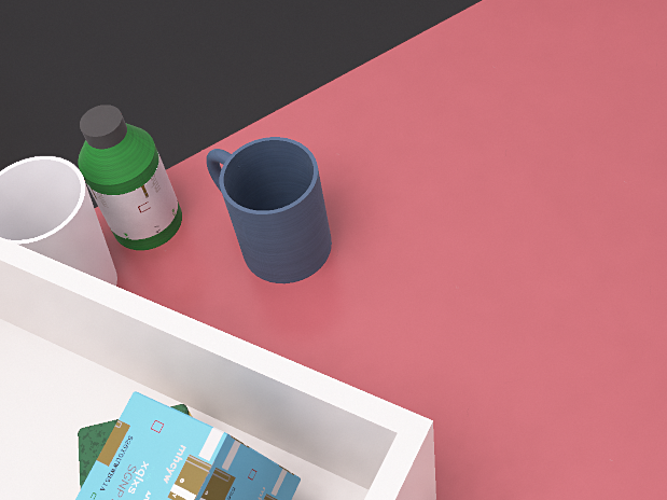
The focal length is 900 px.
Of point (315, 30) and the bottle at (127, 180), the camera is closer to the bottle at (127, 180).
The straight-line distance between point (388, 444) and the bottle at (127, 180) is 28 cm.
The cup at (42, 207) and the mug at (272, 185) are 17 cm apart.
